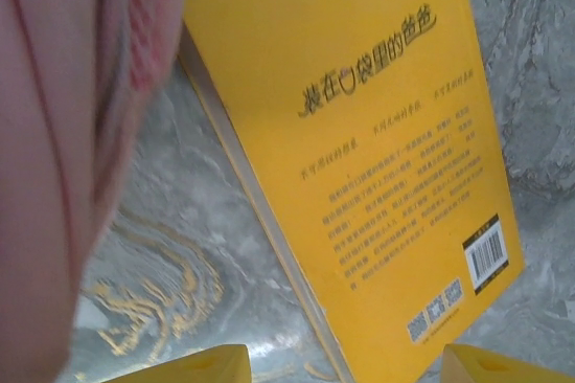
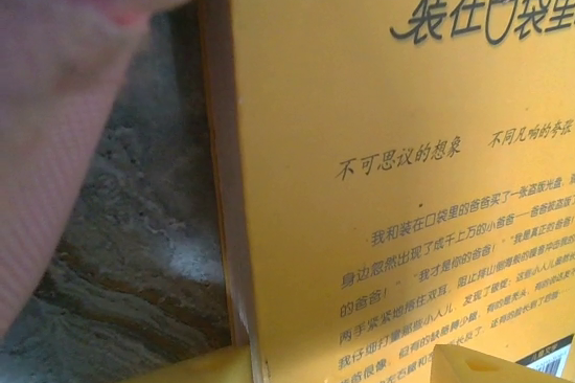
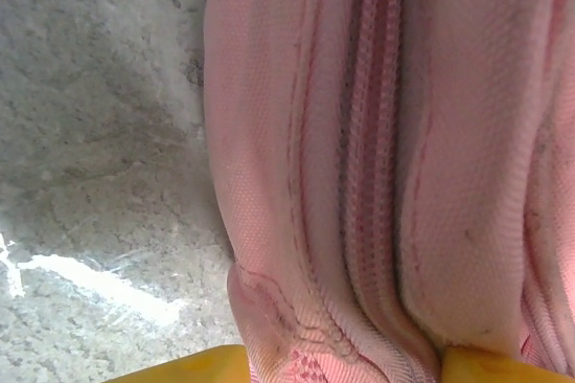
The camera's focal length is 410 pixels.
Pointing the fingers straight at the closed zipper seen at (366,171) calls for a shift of 0.2 in to the right and 1.8 in up.
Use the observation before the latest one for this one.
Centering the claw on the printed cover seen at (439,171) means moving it 0.8 in to the right and 1.6 in up.
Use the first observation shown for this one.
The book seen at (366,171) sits 3.9 in from the gripper's fingertips.
